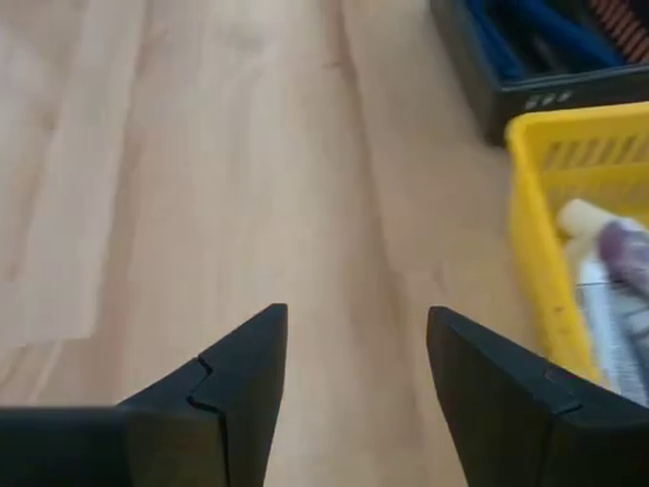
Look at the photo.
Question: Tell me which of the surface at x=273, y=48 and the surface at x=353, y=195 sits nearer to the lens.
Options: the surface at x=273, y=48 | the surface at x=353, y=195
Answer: the surface at x=353, y=195

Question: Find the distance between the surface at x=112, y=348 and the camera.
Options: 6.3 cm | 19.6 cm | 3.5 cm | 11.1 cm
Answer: 19.6 cm

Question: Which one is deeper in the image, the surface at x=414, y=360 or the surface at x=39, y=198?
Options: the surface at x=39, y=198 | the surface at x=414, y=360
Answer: the surface at x=39, y=198

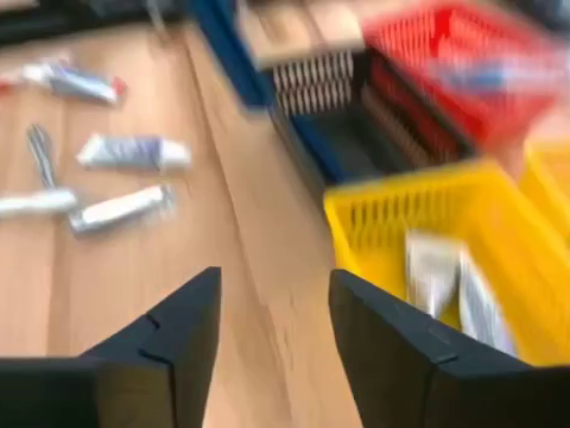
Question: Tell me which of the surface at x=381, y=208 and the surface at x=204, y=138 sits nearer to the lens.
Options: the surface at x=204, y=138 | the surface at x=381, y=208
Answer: the surface at x=381, y=208

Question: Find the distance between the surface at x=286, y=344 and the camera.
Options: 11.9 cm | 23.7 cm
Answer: 23.7 cm

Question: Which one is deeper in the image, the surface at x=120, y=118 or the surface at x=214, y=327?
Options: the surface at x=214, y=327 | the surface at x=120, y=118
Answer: the surface at x=120, y=118

